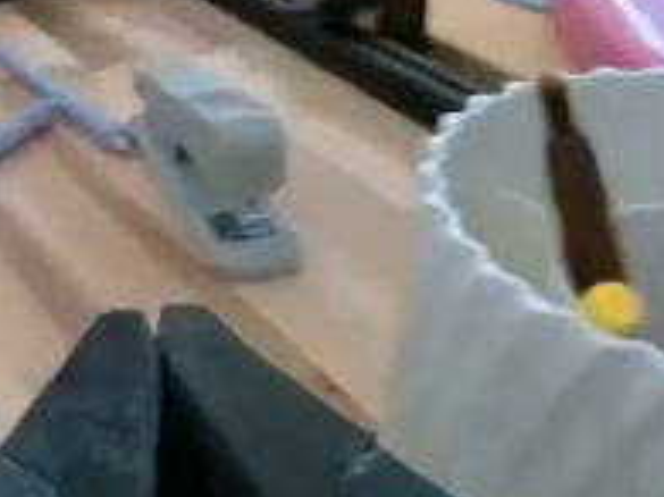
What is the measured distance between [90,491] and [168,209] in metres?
0.371

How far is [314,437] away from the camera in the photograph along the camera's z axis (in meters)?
0.079

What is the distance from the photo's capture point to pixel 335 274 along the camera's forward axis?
409 millimetres

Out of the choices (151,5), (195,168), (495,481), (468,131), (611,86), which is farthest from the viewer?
(151,5)

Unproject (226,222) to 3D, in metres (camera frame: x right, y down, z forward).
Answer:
(-0.040, -0.009, 0.413)

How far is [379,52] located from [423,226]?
1.027 feet

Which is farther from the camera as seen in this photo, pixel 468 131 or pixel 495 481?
pixel 468 131

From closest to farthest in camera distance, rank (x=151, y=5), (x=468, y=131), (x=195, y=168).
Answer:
(x=468, y=131), (x=195, y=168), (x=151, y=5)

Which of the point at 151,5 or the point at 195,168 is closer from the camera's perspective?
the point at 195,168

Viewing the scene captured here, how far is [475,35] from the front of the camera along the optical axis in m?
0.594

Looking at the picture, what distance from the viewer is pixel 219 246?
405 millimetres

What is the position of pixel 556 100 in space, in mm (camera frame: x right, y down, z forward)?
(44, -31, 243)

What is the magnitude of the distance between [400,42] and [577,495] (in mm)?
388

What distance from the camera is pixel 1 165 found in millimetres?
453

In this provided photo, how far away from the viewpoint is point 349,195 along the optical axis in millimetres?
454

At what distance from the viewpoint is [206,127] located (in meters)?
0.402

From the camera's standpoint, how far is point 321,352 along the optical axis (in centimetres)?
37.2

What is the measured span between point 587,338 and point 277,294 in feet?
0.689

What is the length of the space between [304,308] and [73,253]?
8.9cm

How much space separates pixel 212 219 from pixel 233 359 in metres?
0.324

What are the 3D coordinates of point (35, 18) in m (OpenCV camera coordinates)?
(-0.160, -0.125, 0.583)

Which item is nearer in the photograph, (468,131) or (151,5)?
(468,131)

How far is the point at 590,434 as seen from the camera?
0.666ft
